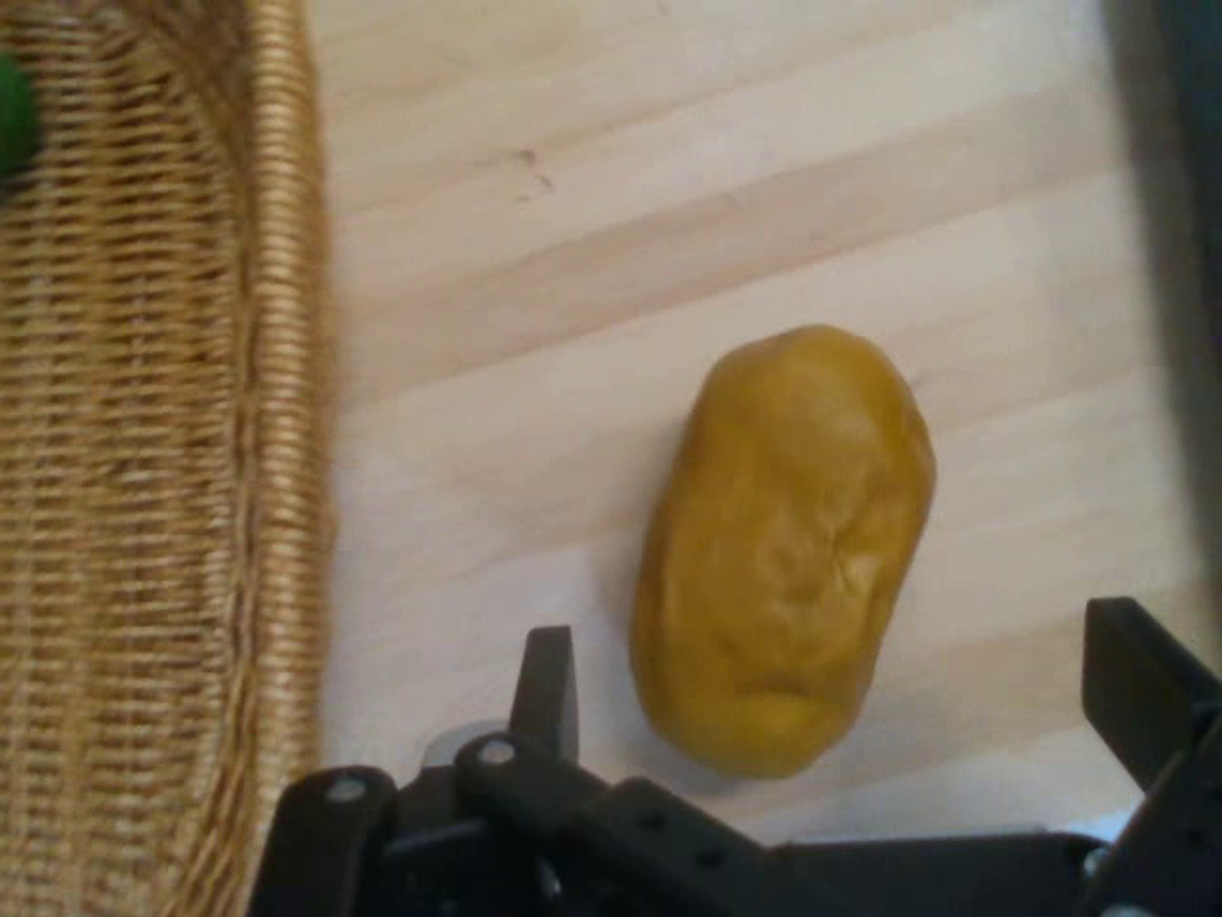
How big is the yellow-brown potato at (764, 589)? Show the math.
Real size ~ 9.0 cm
Edges: (706, 761), (852, 334)
Apparent size = sqrt((852 - 706)**2 + (761 - 334)**2) = 451 px
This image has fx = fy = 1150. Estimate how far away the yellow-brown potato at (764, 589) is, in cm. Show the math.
Distance = focal length * real size / apparent size = 1150 * 9.0 / 451 = 22.9 cm
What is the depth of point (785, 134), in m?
0.28
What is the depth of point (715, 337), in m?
0.28
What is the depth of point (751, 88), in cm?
28.4
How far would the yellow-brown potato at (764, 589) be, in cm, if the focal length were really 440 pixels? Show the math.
Distance = focal length * real size / apparent size = 440 * 9.0 / 451 = 8.8 cm
